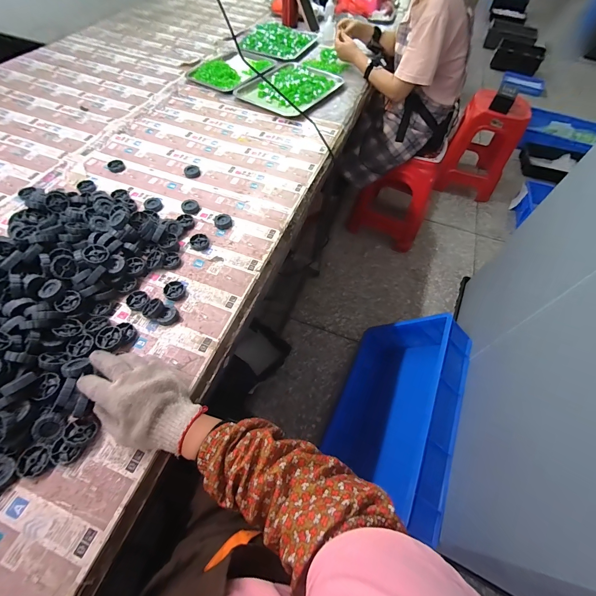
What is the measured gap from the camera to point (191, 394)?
19.05 inches

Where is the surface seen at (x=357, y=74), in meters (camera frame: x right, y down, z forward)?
(0.226, -0.855, 1.146)

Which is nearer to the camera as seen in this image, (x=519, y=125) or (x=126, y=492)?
(x=126, y=492)

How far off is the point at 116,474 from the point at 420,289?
1.428 m

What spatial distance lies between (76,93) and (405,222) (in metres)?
1.442

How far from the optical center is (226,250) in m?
0.645

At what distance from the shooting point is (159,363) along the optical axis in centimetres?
45.9

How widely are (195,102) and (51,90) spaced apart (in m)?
0.512

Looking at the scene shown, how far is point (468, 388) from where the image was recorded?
2.909 feet

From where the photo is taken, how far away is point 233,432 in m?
0.380

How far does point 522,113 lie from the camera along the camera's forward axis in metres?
1.597

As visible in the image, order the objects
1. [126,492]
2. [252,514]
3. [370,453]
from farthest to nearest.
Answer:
[370,453] → [126,492] → [252,514]

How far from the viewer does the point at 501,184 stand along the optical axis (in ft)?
6.557

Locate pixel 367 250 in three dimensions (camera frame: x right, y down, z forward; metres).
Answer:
(0.372, -0.251, 1.602)

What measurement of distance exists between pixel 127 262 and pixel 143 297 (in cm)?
8.5

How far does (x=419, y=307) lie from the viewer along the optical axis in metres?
1.450

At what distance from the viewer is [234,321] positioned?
564 millimetres

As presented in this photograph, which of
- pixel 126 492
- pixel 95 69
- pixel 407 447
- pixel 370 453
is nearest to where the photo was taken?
pixel 126 492

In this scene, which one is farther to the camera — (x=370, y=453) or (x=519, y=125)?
(x=519, y=125)

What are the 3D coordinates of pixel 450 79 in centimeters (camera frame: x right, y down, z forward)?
(53.2, -76.4, 104.9)

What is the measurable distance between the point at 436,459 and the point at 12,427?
88.5 centimetres

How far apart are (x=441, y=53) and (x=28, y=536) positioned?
1.479 meters

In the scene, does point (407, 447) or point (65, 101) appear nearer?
point (407, 447)
